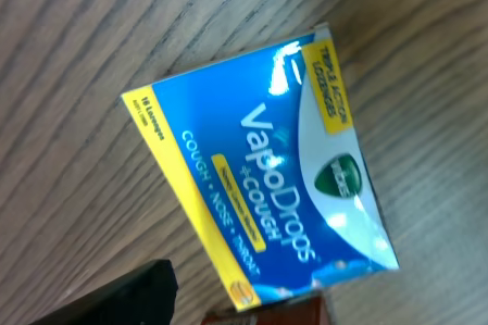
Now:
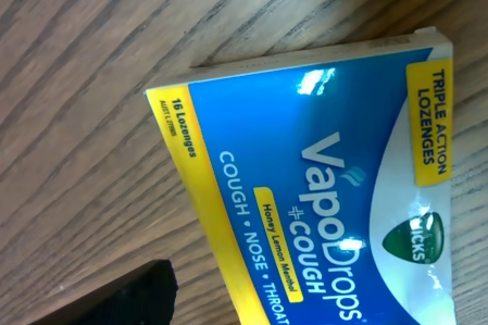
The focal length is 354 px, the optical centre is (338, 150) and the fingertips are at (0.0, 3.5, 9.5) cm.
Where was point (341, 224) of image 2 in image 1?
[280, 174]
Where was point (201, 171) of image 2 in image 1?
[170, 149]
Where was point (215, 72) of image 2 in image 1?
[172, 76]
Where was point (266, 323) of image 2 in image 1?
[242, 275]
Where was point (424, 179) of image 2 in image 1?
[332, 128]
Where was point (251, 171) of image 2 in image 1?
[207, 143]
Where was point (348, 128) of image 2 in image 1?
[270, 99]
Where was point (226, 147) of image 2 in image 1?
[186, 127]
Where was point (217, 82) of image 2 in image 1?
[174, 79]
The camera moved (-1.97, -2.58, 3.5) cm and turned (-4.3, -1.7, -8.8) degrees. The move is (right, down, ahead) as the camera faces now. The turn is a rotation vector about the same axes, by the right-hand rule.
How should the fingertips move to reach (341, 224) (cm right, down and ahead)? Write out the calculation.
Same point in image 1: (280, 174)
Lens distortion: small
Without the rotation = (280, 174) rotated by (4.3, 1.7, 8.8) degrees = (290, 139)
Shift in y = 139 − 224 = -85 px
Pixels from centre = 139 − 150 = -11 px
Depth = (focal length × move down − pixels from centre × move ahead) / shift = (354 × (-2.58) − (-11) × 3.5) / (-85) = (-913.32 − (-38.5)) / (-85) = -874.82 / (-85) = 10.3 cm
Right of the camera = (x − centre x) × depth / focal length = (341 − 338) × 10.3 / 354 = 0.1 cm
Down from the camera = (y − centre y) × depth / focal length = (224 − 150) × 10.3 / 354 = 2.2 cm
Offset = (right, down, depth) − fingertips = (0.1, 2.2, 10.3) − (0.0, 3.5, 9.5) = (0.1, -1.3, 0.8) cm
Would closing now pinch that exact spot? maybe
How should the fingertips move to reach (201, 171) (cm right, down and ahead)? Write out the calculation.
Same point in image 1: (170, 149)
Lens distortion: small
Without the rotation = (170, 149) rotated by (4.3, 1.7, 8.8) degrees = (186, 98)
Shift in y = 98 − 171 = -73 px
Pixels from centre = 98 − 150 = -52 px
Depth = (focal length × move down − pixels from centre × move ahead) / shift = (354 × (-2.58) − (-52) × 3.5) / (-73) = (-913.32 − (-182)) / (-73) = -731.32 / (-73) = 10.0 cm
Right of the camera = (x − centre x) × depth / focal length = (201 − 338) × 10.0 / 354 = -3.9 cm
Down from the camera = (y − centre y) × depth / focal length = (171 − 150) × 10.0 / 354 = 0.6 cm
Offset = (right, down, depth) − fingertips = (-3.9, 0.6, 10.0) − (0.0, 3.5, 9.5) = (-3.9, -2.9, 0.5) cm
Would closing now pinch that exact spot? no
